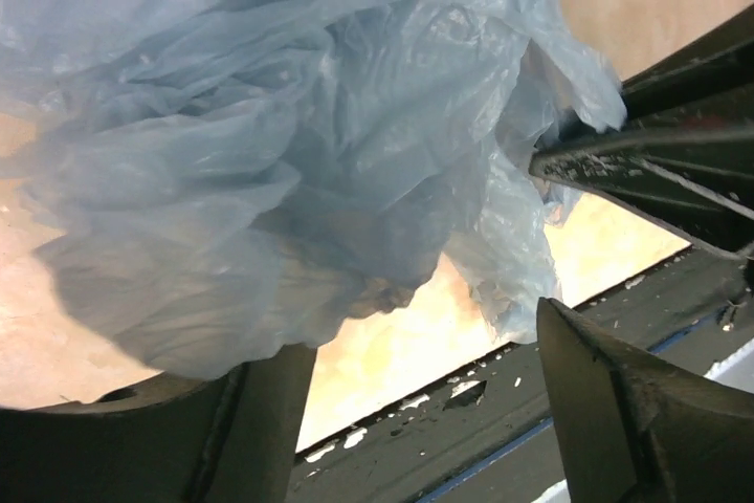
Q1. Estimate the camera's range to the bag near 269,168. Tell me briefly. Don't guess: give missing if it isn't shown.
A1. Seen from the camera, the bag near 269,168 lies at a depth of 10.7 cm.

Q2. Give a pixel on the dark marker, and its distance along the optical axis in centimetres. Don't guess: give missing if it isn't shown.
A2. missing

